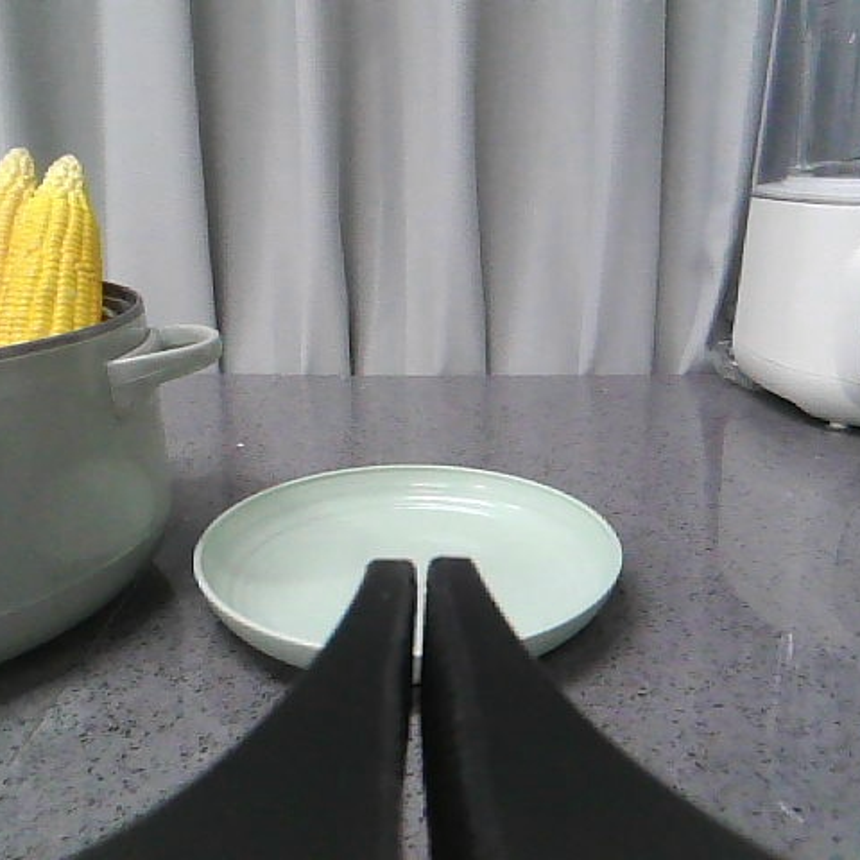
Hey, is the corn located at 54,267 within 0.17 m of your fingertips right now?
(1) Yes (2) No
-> (2) No
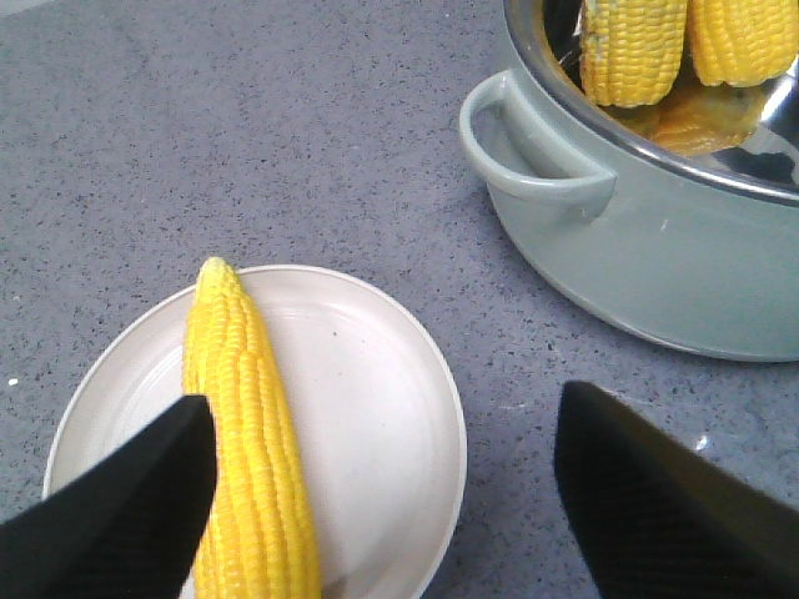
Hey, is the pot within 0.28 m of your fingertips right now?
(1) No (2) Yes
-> (2) Yes
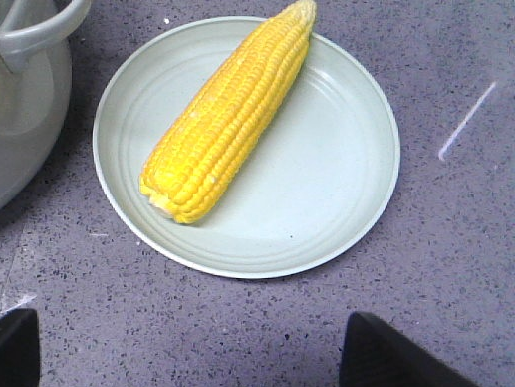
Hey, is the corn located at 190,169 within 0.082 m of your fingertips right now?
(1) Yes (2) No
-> (2) No
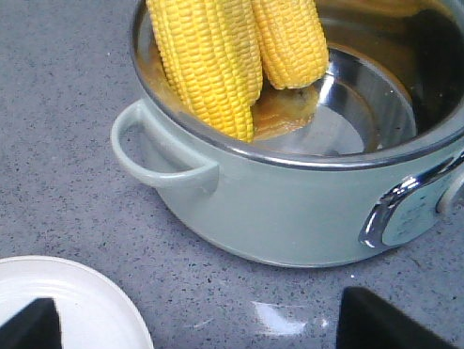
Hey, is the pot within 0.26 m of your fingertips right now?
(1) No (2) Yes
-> (2) Yes
